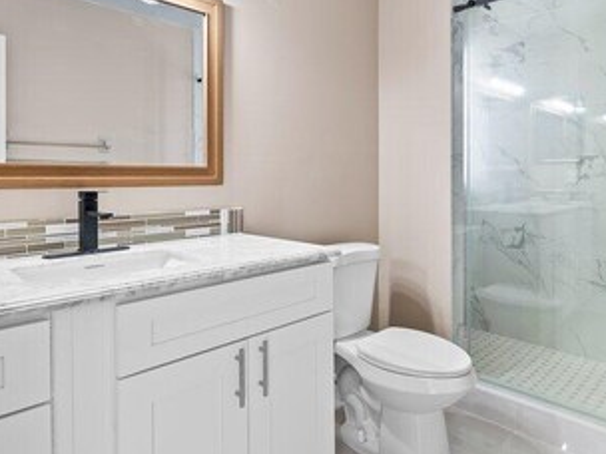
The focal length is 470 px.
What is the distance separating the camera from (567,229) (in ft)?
7.45

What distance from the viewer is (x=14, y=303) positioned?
96 cm

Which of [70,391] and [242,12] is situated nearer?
[70,391]

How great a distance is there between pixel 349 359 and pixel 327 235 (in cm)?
63

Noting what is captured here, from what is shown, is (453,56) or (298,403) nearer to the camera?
(298,403)

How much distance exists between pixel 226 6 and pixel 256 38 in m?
0.18

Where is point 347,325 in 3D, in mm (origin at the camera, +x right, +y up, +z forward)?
(207, -407, 2064)

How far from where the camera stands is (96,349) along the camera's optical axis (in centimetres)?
108

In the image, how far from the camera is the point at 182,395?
1236 mm

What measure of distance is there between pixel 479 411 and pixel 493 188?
1.09 meters

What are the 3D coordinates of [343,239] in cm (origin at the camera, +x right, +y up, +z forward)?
(22, -5, 241)

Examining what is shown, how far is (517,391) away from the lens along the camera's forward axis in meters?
2.22

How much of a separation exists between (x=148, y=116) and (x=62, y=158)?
33 centimetres

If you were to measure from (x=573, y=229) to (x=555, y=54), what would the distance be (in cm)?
87

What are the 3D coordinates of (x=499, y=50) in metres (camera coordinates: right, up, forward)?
(1.02, 0.92, 2.26)

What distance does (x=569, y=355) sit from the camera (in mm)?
2378

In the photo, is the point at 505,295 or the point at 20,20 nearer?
the point at 20,20

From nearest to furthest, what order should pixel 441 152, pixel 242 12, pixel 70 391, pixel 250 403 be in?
1. pixel 70 391
2. pixel 250 403
3. pixel 242 12
4. pixel 441 152

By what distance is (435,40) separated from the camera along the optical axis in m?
2.26

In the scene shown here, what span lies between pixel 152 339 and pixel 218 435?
1.13ft

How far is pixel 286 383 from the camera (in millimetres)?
1467

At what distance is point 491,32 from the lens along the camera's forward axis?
2257 mm

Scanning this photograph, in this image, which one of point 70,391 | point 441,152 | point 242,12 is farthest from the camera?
point 441,152
